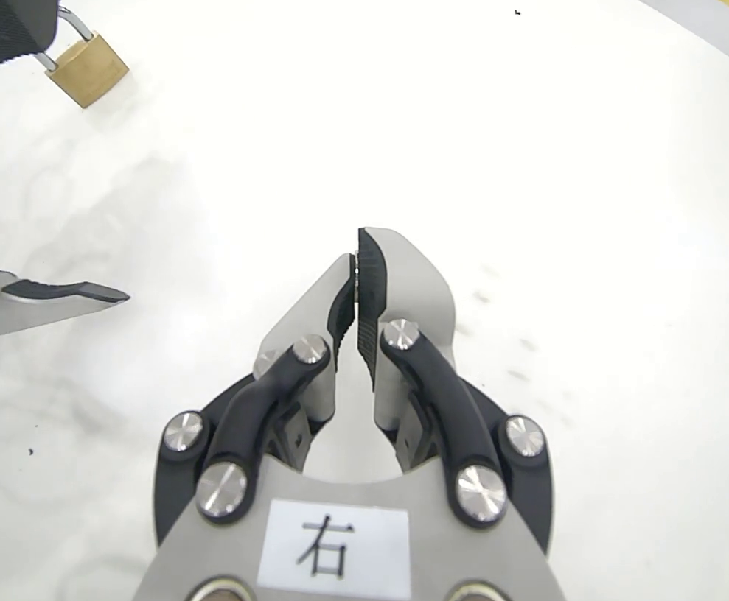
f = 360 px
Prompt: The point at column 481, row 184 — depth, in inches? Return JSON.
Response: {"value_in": 7.3}

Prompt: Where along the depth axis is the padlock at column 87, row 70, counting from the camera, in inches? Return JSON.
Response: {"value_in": 7.9}

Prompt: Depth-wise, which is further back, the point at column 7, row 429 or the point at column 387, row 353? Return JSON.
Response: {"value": "point at column 7, row 429"}

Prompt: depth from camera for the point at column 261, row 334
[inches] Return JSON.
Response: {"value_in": 7.2}

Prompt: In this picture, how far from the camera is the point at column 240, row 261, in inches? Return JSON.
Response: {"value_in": 7.5}

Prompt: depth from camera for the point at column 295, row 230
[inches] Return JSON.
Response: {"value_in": 7.5}

